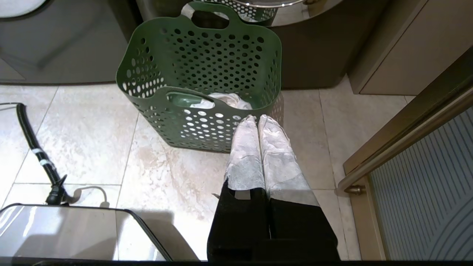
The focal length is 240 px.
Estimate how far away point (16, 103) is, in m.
0.857
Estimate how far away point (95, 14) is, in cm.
65.5
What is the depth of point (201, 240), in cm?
65.6
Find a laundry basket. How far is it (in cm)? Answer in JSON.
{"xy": [181, 56], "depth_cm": 73.2}
